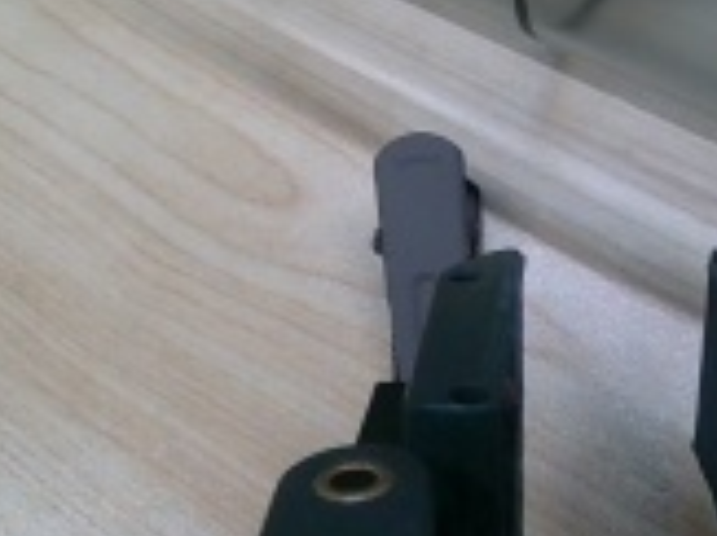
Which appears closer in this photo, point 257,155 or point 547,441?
point 547,441

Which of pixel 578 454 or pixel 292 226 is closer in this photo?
pixel 578 454

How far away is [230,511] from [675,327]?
62 millimetres

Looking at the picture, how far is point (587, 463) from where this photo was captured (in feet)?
0.382

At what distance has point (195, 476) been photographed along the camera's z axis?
0.129 metres

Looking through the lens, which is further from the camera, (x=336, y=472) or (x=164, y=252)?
(x=164, y=252)

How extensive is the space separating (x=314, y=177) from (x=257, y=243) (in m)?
0.013

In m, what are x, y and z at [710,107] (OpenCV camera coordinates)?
(0.049, -0.023, 0.128)

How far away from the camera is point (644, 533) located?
11.1cm

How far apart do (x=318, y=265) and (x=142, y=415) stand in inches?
1.22

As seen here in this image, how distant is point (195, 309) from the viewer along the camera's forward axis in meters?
0.141

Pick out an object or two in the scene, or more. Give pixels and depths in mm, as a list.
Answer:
- stick (428, 226): 120 mm

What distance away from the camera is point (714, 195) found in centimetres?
13.0

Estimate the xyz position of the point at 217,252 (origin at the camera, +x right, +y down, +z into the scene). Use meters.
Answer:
(-0.020, -0.002, 0.145)

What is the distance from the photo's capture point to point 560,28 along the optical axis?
13.3cm

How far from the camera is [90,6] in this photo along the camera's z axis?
0.176 metres

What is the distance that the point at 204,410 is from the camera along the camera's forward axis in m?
0.133
